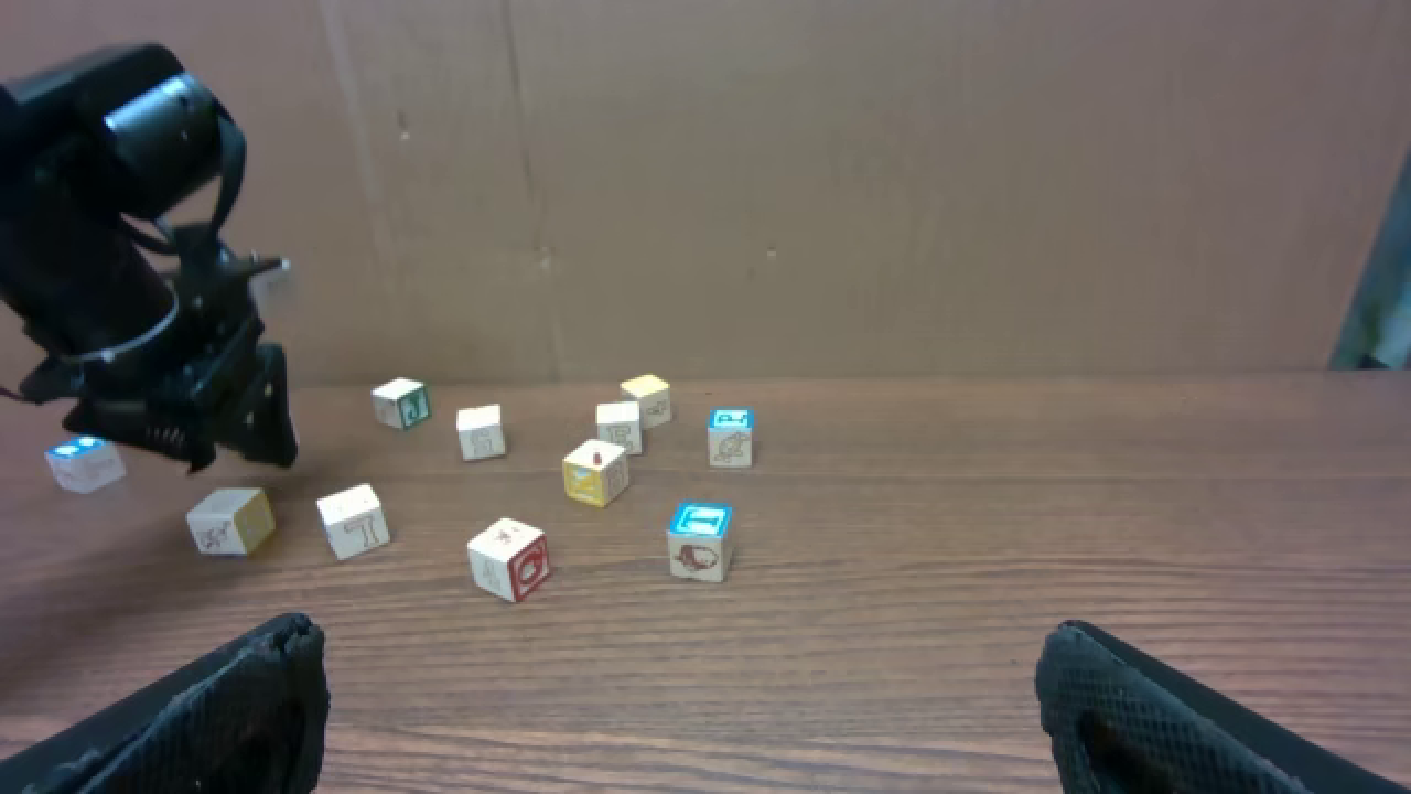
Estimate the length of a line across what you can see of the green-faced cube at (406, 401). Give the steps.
Physical span ≈ 4.3 cm
Edge pixels: (377, 416), (426, 391)
Apparent span = √((426 - 377)² + (416 - 391)²) = 55 px
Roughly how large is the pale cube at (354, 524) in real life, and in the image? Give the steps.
Physical span ≈ 3.7 cm
Edge pixels: (344, 491), (363, 549)
Apparent span = √((363 - 344)² + (549 - 491)²) = 61 px
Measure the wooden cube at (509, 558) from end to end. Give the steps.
Physical span ≈ 4.4 cm
Edge pixels: (479, 583), (541, 533)
Apparent span = √((541 - 479)² + (583 - 533)²) = 80 px
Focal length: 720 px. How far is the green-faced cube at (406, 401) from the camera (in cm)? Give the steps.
Depth = focal length × physical span / apparent span = 720 × 4.3 / 55 = 56.3 cm
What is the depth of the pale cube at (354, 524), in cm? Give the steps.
Depth = focal length × physical span / apparent span = 720 × 3.7 / 61 = 43.7 cm
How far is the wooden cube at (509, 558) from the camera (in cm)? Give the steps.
Depth = focal length × physical span / apparent span = 720 × 4.4 / 80 = 39.6 cm
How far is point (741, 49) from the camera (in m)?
0.530
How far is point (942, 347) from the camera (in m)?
0.618
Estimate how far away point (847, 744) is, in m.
0.294
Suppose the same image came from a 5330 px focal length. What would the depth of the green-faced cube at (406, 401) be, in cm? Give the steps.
Depth = focal length × physical span / apparent span = 5330 × 4.3 / 55 = 416.7 cm
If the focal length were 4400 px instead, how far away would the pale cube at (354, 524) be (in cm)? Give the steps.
Depth = focal length × physical span / apparent span = 4400 × 3.7 / 61 = 266.9 cm
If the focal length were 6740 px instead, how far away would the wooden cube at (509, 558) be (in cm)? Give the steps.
Depth = focal length × physical span / apparent span = 6740 × 4.4 / 80 = 370.7 cm
